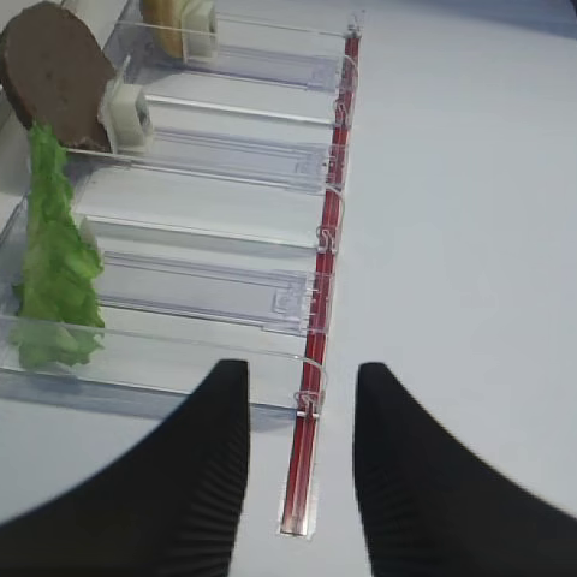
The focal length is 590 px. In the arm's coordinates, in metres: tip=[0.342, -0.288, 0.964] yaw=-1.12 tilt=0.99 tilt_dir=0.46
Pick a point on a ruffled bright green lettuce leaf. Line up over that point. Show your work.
Ruffled bright green lettuce leaf: at (58, 259)
Spot straight below the gripper: (305, 544)
Offset right in the picture ≈ -0.107 m
Offset up in the picture ≈ 0.098 m
Picture right, in the arm's axes = (cos(yaw), sin(yaw)) = (cos(-1.12), sin(-1.12)) = (0.436, -0.900)
Picture up, in the arm's axes = (-sin(yaw), cos(yaw)) = (0.900, 0.436)
Move = offset right * picture right + offset up * picture up = -0.107 * (0.436, -0.900) + 0.098 * (0.900, 0.436) = (0.042, 0.139) m
New position = tip + move = (0.342, -0.288) + (0.042, 0.139) = (0.384, -0.149) m
Length of the move = sqrt(0.042^2 + 0.139^2) = 0.145 m
Lined up already (within 0.02 m)? 0.145 >= 0.02, so no
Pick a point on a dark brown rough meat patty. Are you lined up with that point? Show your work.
Dark brown rough meat patty: at (55, 76)
Spot straight below the gripper: (305, 544)
Offset right in the picture ≈ -0.147 m
Offset up in the picture ≈ 0.239 m
Picture right, in the arm's axes = (cos(yaw), sin(yaw)) = (cos(-1.12), sin(-1.12)) = (0.436, -0.900)
Picture up, in the arm's axes = (-sin(yaw), cos(yaw)) = (0.900, 0.436)
Move = offset right * picture right + offset up * picture up = -0.147 * (0.436, -0.900) + 0.239 * (0.900, 0.436) = (0.151, 0.237) m
New position = tip + move = (0.342, -0.288) + (0.151, 0.237) = (0.493, -0.051) m
Length of the move = sqrt(0.151^2 + 0.237^2) = 0.281 m
Lined up (within 0.02 m)? 0.281 >= 0.02, so no
